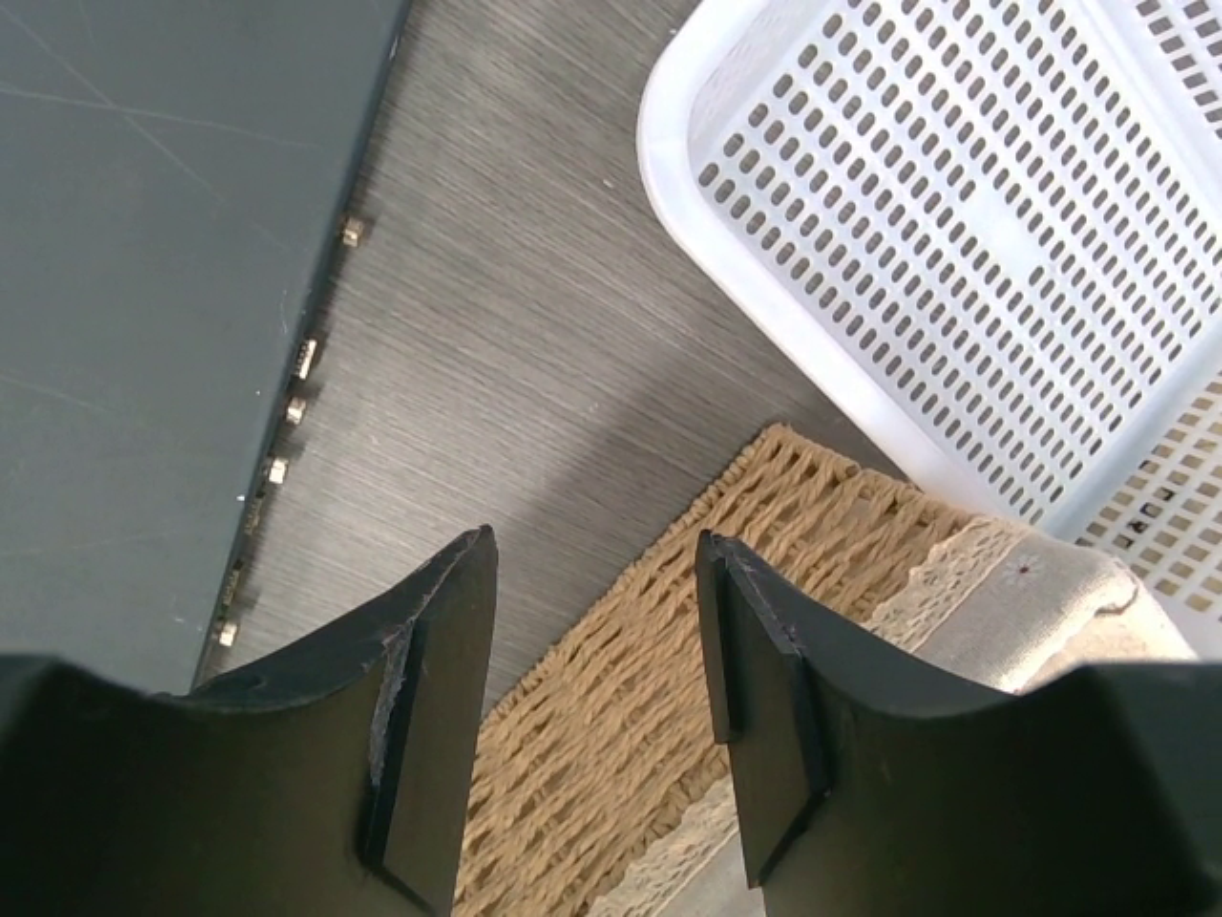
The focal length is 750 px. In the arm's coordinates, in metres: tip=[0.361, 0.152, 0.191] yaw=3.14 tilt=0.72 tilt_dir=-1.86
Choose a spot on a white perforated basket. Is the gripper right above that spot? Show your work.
White perforated basket: pixel (957, 199)
Spot straight below the gripper: (508, 423)
Gap right in the picture ≈ 0.205 m
Gap up in the picture ≈ 0.097 m
Picture right, in the arm's axes = (cos(yaw), sin(yaw)) = (cos(3.14), sin(3.14)) = (-1.000, 0.002)
Picture up, in the arm's axes = (-sin(yaw), cos(yaw)) = (-0.002, -1.000)
Move = gap right × picture right + gap up × picture up = 0.205 × (-1.000, 0.002) + 0.097 × (-0.002, -1.000) = (-0.205, -0.097) m
New position = tip + move = (0.361, 0.152) + (-0.205, -0.097) = (0.156, 0.055) m
Distance to move = √((-0.205)² + (-0.097)²) = 0.227 m
Lined up (within 0.02 m)? 0.227 ≥ 0.02, so no
